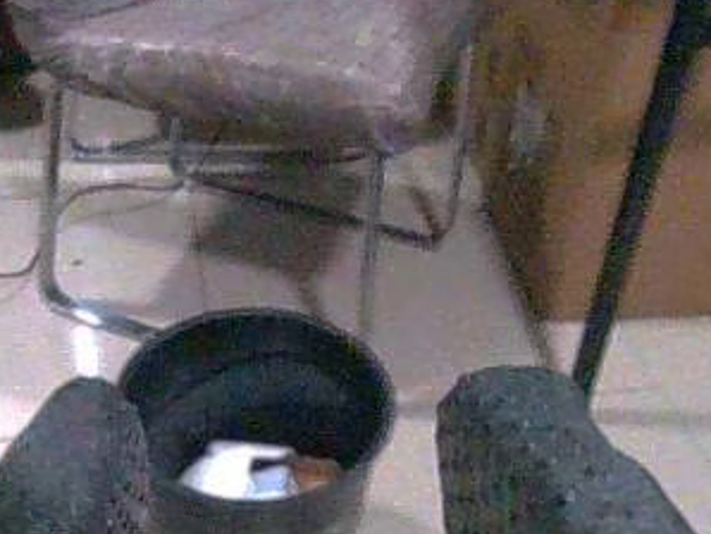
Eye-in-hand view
more distant: the spot at [495, 325] or the spot at [325, 25]:
the spot at [495, 325]
the spot at [571, 463] depth:
8.0 cm
the spot at [244, 32] distance from lens:
101.5 cm
farthest of the spot at [507, 72] and the spot at [638, 494]:
the spot at [507, 72]
